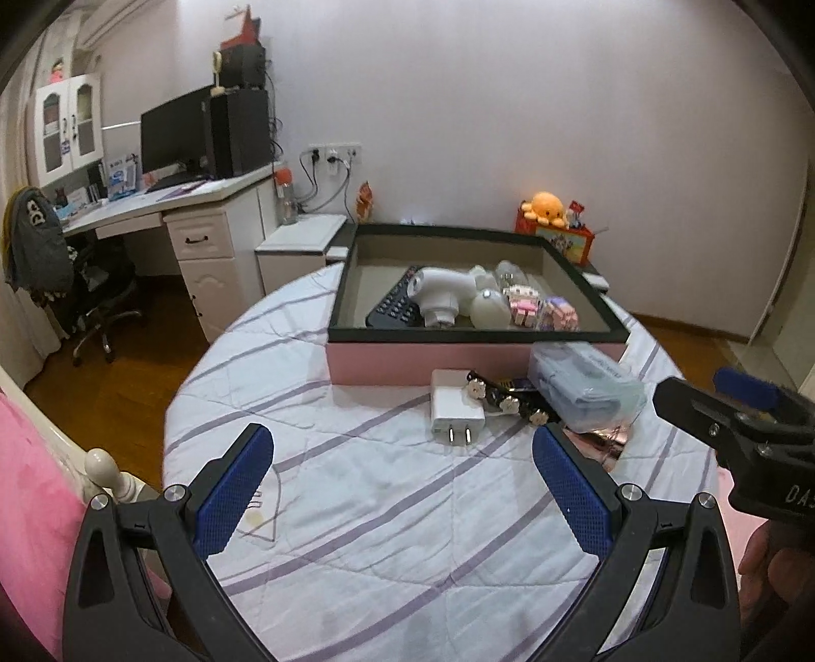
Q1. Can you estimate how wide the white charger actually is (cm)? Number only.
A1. 4.0

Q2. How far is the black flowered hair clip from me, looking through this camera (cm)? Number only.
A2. 23.6

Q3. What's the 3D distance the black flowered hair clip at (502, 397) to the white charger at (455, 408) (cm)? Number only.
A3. 4.1

